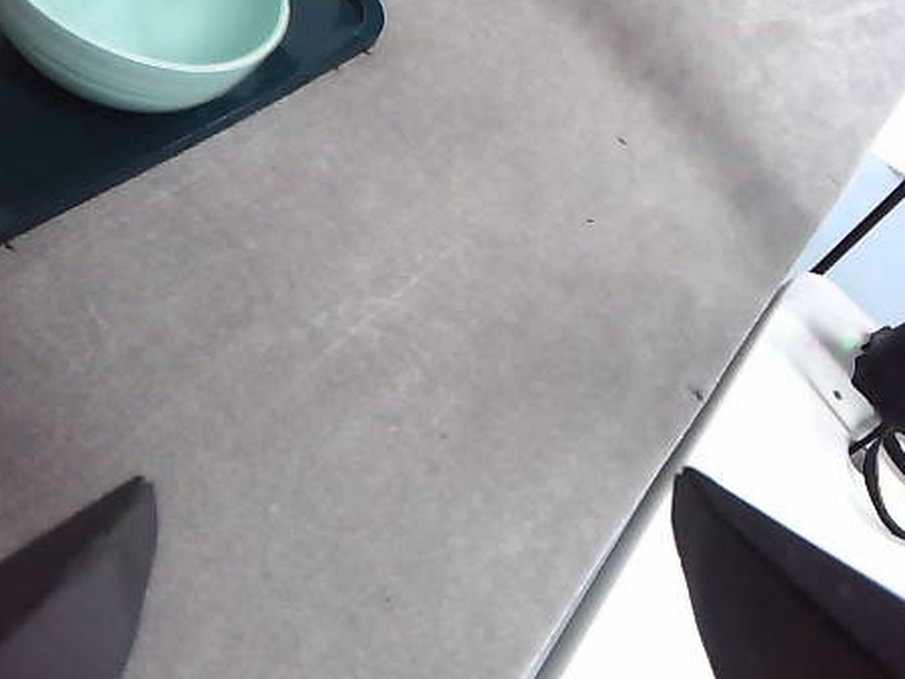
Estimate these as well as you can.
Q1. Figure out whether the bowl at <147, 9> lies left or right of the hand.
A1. Left.

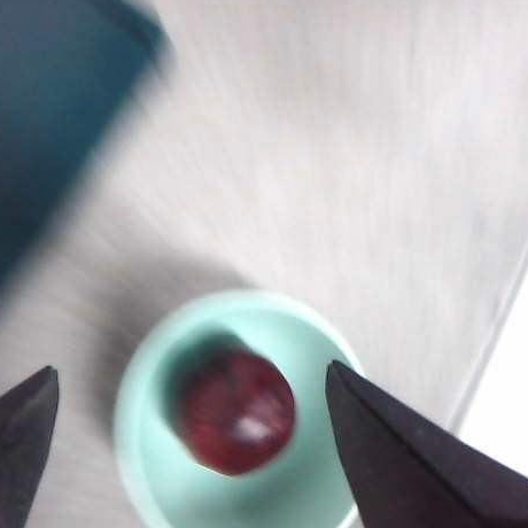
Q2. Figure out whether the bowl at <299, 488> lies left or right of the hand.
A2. Right.

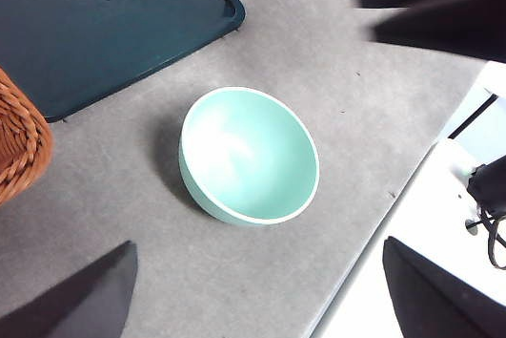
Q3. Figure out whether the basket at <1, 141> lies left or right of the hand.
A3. Left.

